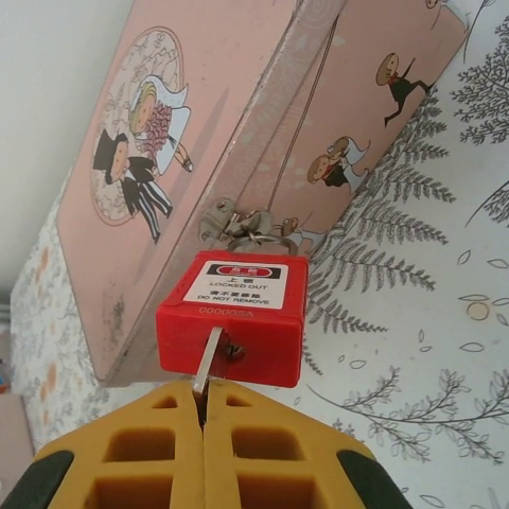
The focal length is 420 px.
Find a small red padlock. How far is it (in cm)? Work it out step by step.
Pixel: (232, 312)
Endpoints: (156, 311), (303, 322)
Apparent size = sqrt((303 - 156)^2 + (322 - 311)^2) = 147 px
Actual size ≈ 3.8 cm
Distance = focal length * actual size / apparent size = 420 * 3.8 / 147 = 10.9 cm
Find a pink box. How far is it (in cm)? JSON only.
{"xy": [211, 138], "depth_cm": 17.6}
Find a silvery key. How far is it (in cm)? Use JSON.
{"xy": [207, 362], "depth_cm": 9.3}
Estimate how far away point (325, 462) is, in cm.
6.1
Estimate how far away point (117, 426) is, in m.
0.07
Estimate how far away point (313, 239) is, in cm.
21.9
